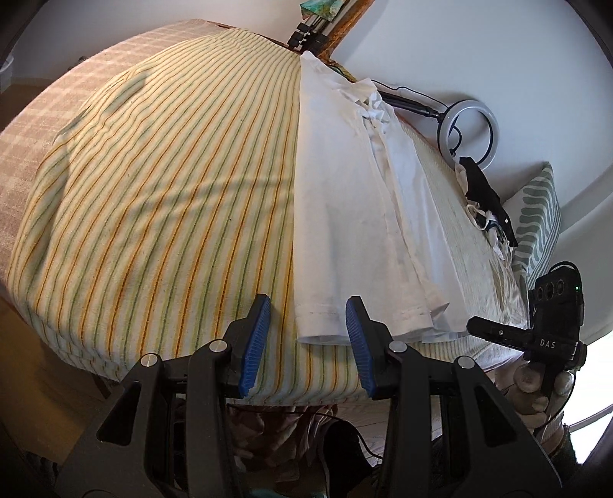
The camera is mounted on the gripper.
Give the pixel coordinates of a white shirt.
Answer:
<345, 199>
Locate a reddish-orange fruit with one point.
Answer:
No reddish-orange fruit in this image.
